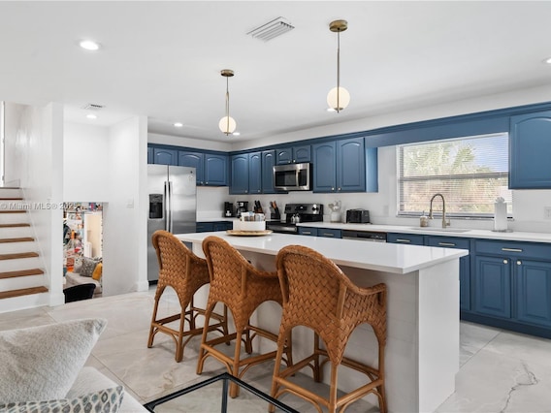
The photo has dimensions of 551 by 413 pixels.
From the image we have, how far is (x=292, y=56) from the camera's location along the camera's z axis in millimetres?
3000

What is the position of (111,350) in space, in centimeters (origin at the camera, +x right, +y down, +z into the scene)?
(-132, 116, 294)

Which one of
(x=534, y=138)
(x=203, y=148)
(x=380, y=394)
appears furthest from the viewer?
(x=203, y=148)

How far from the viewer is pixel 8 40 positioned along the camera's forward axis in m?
2.65

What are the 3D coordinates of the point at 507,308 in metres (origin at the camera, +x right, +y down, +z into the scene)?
(2.17, 0.96, 3.55)

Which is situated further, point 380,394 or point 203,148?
point 203,148

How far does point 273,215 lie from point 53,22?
15.1 feet

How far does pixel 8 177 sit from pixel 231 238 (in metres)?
6.03

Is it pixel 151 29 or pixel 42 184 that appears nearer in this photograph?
pixel 151 29

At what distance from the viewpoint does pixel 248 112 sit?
15.9 ft

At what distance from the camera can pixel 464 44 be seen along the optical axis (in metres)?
2.81

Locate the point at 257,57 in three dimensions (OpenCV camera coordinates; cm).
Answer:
(-15, -121, 302)

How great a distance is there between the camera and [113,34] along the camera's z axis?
2580 millimetres

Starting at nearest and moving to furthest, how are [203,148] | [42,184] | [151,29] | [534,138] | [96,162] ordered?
[151,29]
[534,138]
[42,184]
[96,162]
[203,148]

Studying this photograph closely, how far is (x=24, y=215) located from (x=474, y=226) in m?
5.91

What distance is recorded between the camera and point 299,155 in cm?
587

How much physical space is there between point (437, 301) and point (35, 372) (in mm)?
2018

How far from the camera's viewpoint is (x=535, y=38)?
273 cm

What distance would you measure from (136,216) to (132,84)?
6.40ft

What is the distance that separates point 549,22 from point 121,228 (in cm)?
520

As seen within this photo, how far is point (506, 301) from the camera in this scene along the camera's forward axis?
3556mm

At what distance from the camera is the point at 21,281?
4324 millimetres

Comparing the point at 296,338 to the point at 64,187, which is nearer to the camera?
the point at 296,338
